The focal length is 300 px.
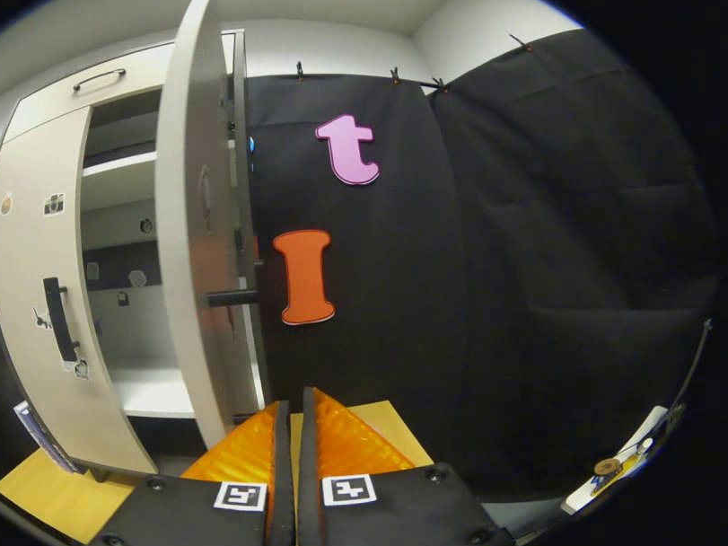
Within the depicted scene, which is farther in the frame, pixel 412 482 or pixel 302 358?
pixel 302 358

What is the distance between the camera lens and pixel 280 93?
1.349ft

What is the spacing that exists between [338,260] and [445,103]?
0.46 metres

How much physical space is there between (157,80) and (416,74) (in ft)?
1.84

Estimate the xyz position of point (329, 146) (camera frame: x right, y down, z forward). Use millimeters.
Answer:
(-46, -240, 439)

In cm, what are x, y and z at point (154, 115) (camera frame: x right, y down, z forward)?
(-20.7, -20.0, 20.2)

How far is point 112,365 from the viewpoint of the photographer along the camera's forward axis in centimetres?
25.5

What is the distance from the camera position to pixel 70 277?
0.13 metres

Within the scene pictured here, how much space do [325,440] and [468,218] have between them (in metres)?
0.52

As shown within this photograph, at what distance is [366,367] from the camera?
1.567 feet

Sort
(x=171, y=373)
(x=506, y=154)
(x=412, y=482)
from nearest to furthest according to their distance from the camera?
(x=412, y=482)
(x=171, y=373)
(x=506, y=154)

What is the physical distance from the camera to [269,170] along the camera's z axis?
40.9 cm

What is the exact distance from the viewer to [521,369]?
470mm

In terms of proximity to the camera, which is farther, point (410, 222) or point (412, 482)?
point (410, 222)

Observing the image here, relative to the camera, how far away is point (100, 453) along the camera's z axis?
0.14m

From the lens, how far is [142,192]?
0.24 m

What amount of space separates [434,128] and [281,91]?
0.997 feet

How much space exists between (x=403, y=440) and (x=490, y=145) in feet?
1.85

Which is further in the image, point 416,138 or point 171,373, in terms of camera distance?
point 416,138

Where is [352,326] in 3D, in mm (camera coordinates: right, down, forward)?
(-17, 99, 465)

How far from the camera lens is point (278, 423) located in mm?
100

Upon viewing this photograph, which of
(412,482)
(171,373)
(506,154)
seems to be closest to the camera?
(412,482)

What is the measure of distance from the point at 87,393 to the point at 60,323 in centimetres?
8.0
